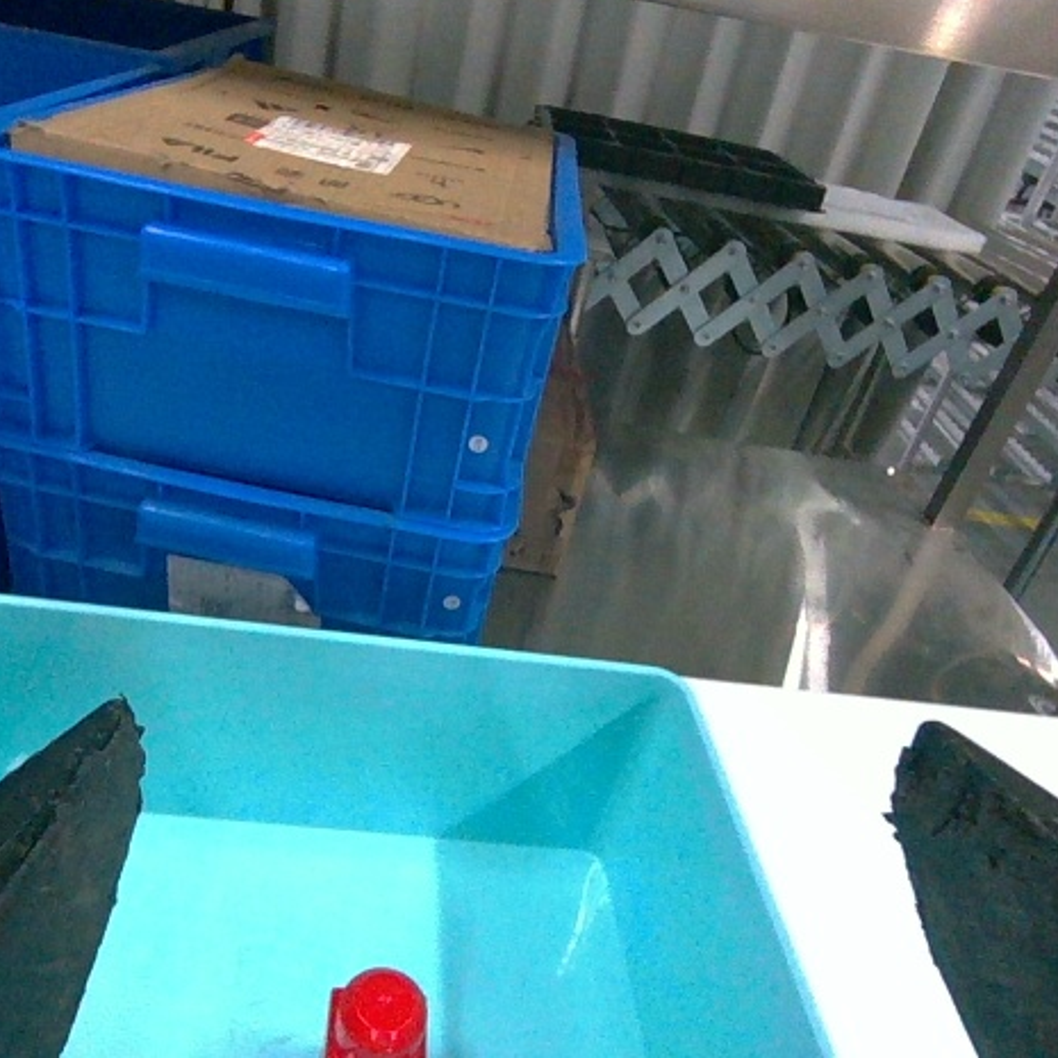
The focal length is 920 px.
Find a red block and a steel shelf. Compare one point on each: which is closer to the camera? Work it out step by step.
Red block: pixel (374, 1020), depth ~ 26.8 cm
Steel shelf: pixel (1038, 353), depth ~ 117.1 cm
Depths: 26.8 < 117.1
Answer: red block
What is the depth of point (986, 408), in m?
1.23
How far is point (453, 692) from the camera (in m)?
0.35
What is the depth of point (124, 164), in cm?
47.1
